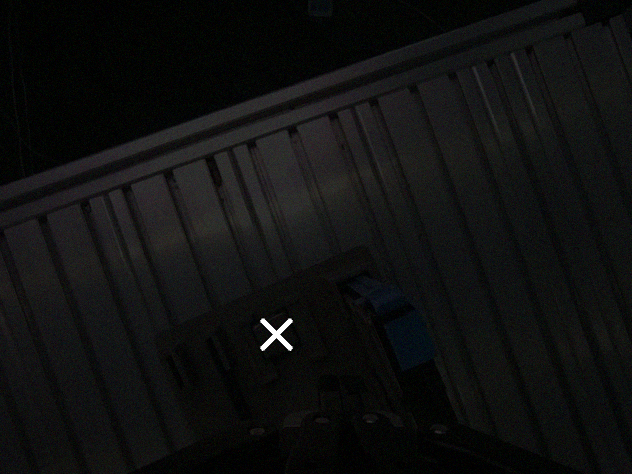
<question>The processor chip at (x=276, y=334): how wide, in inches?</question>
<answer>1.3 inches.</answer>
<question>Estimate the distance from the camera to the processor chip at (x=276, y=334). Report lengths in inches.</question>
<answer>13.3 inches.</answer>
